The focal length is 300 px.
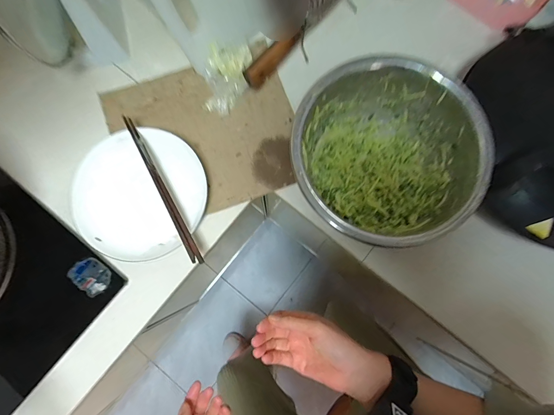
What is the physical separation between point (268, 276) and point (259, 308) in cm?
13.1

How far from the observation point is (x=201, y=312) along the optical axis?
46.60 inches

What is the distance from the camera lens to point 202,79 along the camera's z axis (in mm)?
500

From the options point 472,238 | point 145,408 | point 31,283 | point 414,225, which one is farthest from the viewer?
point 145,408

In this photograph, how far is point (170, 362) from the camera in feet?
3.751

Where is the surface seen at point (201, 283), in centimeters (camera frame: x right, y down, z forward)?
(-26.9, 27.1, 107.1)

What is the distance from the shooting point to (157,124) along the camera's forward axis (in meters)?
0.500

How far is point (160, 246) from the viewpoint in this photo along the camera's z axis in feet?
1.467

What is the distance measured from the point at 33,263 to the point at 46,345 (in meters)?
0.216

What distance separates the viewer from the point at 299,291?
1154 millimetres

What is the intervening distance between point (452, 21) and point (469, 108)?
12.43 inches

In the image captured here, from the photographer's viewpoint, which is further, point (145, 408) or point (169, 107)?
point (145, 408)

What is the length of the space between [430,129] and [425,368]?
0.994m

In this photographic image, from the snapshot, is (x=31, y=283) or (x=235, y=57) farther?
(x=31, y=283)

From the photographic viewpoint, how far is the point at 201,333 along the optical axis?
117.8 centimetres

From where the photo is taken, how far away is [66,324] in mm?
817

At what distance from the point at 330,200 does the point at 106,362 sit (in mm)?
409

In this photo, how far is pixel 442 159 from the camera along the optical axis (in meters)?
0.450

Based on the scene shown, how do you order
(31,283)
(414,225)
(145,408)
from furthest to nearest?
(145,408) > (31,283) > (414,225)

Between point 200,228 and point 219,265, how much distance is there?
0.756 metres

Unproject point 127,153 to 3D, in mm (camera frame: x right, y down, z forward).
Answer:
(-225, -82, 453)

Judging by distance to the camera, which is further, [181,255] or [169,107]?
[169,107]

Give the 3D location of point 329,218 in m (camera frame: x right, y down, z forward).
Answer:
(0.066, 0.014, 0.376)
